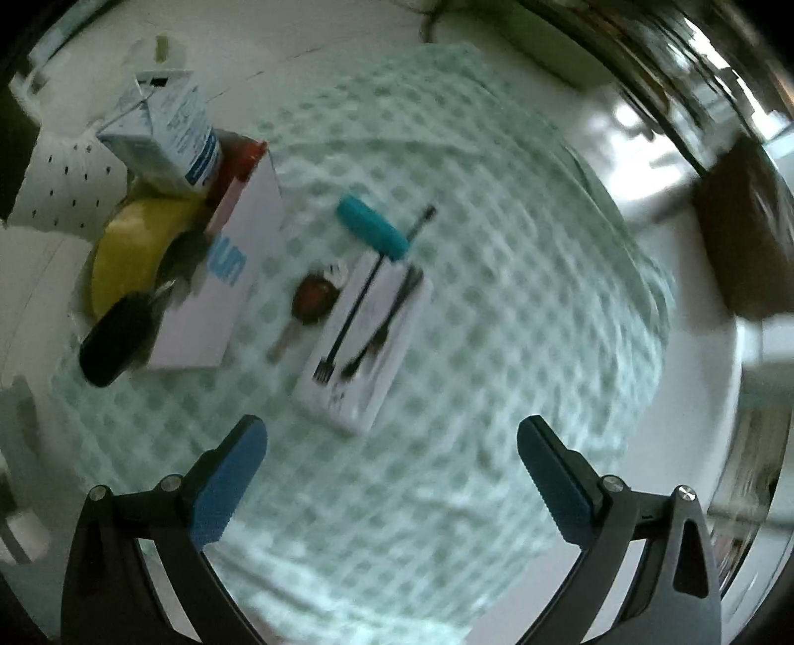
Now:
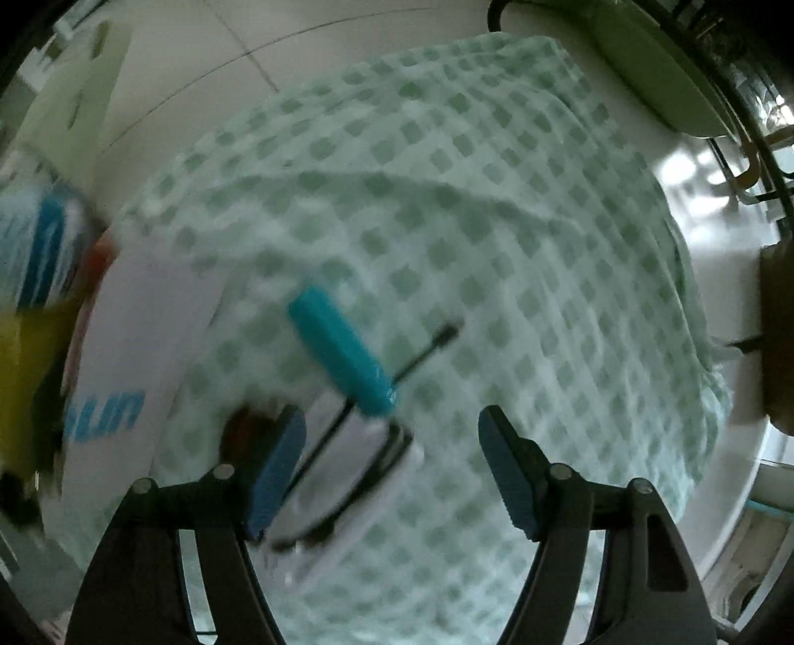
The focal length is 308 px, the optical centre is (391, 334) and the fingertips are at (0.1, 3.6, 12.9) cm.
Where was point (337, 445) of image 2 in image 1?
[378, 280]
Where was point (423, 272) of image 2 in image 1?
[409, 188]
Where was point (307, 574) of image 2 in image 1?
[368, 403]
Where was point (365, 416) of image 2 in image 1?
[392, 261]
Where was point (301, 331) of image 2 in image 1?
[345, 220]
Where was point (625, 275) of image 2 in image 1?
[539, 181]
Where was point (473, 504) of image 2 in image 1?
[477, 330]
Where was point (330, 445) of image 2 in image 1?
[374, 282]
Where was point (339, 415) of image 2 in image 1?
[376, 263]
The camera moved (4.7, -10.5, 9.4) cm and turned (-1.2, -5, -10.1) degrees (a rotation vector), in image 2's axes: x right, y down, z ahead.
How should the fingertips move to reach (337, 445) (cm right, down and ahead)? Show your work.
Match in image 1: (378, 280)
Lens distortion: small
Without the rotation = (378, 280) rotated by (1.2, 5, 10.1) degrees = (415, 274)
Disparity in y = 274 - 445 = -171 px
Pixels from centre = 274 - 334 = -60 px
Depth = (focal length * move down - pixels from centre * move ahead) / disparity = (308 * (-10.5) - (-60) * 9.4) / (-171) = (-3234 - (-564)) / (-171) = -2670 / (-171) = 15.6 cm
Right of the camera ≈ -2.9 cm
Down from the camera ≈ 6.0 cm
Offset = (right, down, depth) - fingertips = (-2.9, 6.0, 15.6) - (0.1, 3.6, 12.9) = (-3.0, 2.4, 2.7) cm
If I closed now, would that point be between the fingertips? no
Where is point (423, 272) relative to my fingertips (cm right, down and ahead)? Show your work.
Match in image 1: (409, 188)
Lens distortion: too large to triangulate
Depth ≈ 17.2 cm
Right of the camera = (x - centre x) * depth / focal length = (423 - 391) * 17.2 / 308 = 1.8 cm
Down from the camera = (y - centre y) * depth / focal length = (272 - 334) * 17.2 / 308 = -3.5 cm
Offset = (right, down, depth) - fingertips = (1.8, -3.5, 17.2) - (0.1, 3.6, 12.9) = (1.7, -7.1, 4.3) cm
If I closed now, would that point be between the fingertips? no
